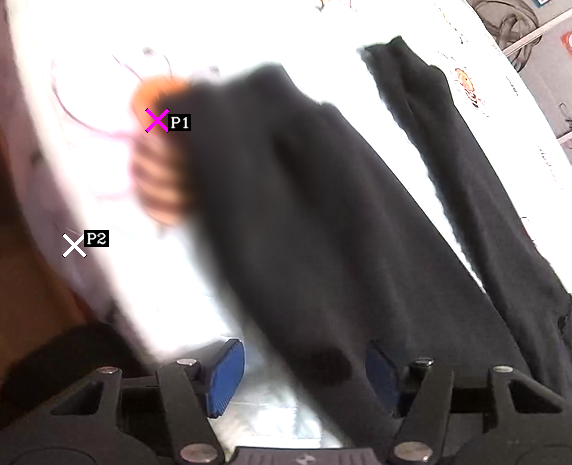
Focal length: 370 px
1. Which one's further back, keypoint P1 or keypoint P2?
Keypoint P1.
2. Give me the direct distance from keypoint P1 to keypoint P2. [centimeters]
About 7.9 centimeters.
